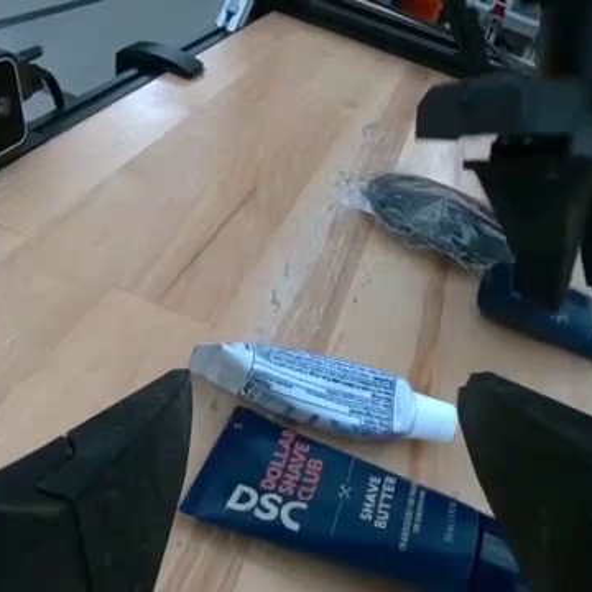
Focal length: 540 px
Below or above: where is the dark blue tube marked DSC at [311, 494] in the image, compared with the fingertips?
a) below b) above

a)

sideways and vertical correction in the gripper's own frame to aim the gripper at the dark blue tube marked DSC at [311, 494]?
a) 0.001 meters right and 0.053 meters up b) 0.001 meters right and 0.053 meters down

b)

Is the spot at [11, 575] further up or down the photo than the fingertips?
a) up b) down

b)

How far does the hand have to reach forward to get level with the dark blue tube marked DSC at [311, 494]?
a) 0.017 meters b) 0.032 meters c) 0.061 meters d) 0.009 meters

b)

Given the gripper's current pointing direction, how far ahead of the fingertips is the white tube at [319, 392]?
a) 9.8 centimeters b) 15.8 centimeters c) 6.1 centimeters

c)

